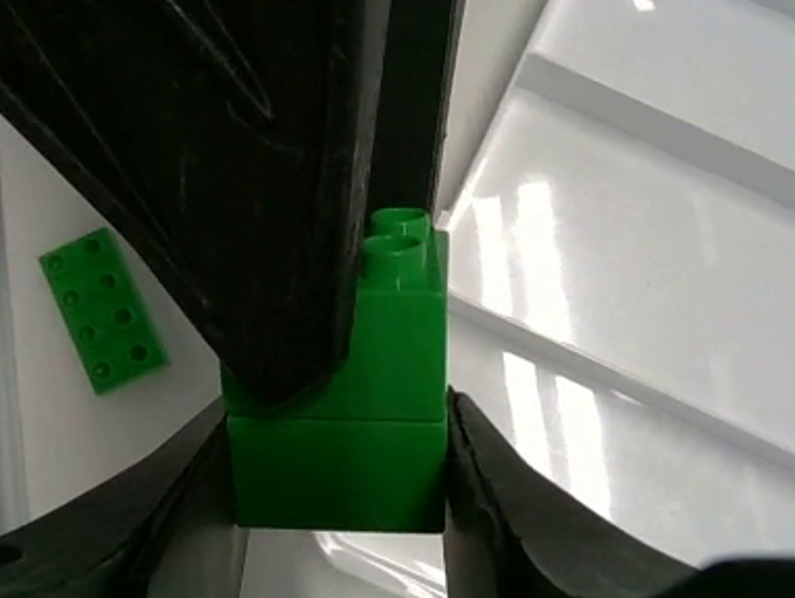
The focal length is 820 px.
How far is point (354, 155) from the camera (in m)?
0.094
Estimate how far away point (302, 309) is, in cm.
10.2
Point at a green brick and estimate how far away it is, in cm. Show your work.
Position in the image: (94, 288)
Edges: (73, 243), (133, 380)
Size in the image = √((133 - 73)² + (380 - 243)²) = 150 px
True size ≈ 6.3 cm
Distance = focal length · true size / size in the image = 820 · 6.3 / 150 = 34.4 cm
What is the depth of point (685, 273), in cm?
34.0
